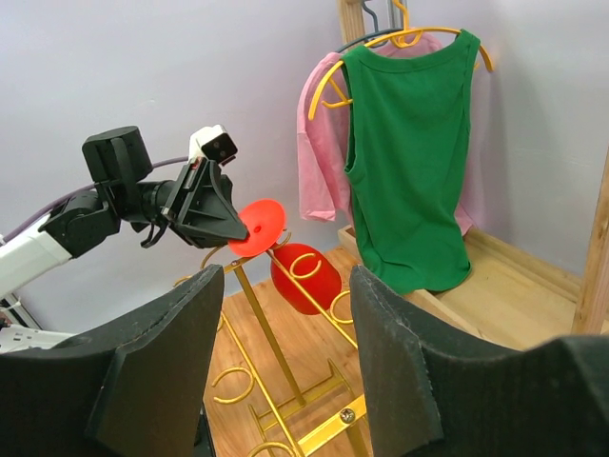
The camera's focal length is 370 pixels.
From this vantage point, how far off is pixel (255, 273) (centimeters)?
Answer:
~93.7 centimeters
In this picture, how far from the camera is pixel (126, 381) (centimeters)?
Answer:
~6.8 centimeters
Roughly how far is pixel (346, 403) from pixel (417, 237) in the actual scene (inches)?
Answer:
~14.5 inches
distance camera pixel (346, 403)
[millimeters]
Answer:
~606 millimeters
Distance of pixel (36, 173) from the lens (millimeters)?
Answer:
~708 millimeters
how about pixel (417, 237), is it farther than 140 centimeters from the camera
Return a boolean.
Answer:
false
